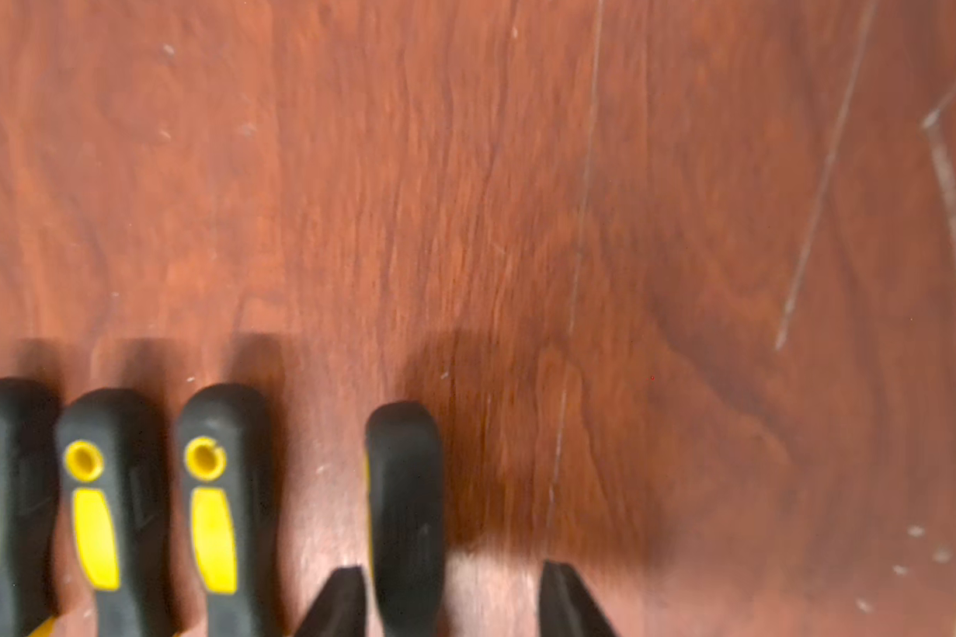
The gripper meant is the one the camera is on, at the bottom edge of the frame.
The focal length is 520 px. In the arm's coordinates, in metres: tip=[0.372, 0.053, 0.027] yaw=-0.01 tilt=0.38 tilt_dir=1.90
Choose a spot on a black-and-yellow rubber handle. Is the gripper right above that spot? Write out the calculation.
Black-and-yellow rubber handle: at (110, 431)
Where the gripper would land: (474, 555)
Error right in the image ≈ -0.072 m
Error up in the image ≈ 0.024 m
Image right, in the arm's axes = (cos(yaw), sin(yaw)) = (cos(-0.01), sin(-0.01)) = (1.000, -0.010)
Image up, in the arm's axes = (-sin(yaw), cos(yaw)) = (0.010, 1.000)
Move = error right · image right + error up · image up = -0.072 · (1.000, -0.010) + 0.024 · (0.010, 1.000) = (-0.072, 0.025) m
Goal = tip + move = (0.372, 0.053) + (-0.072, 0.025) = (0.300, 0.078) m
Length of the move = √((-0.072)² + 0.025²) = 0.076 m
Lined up (within 0.02 m)? 0.076 ≥ 0.02, so no
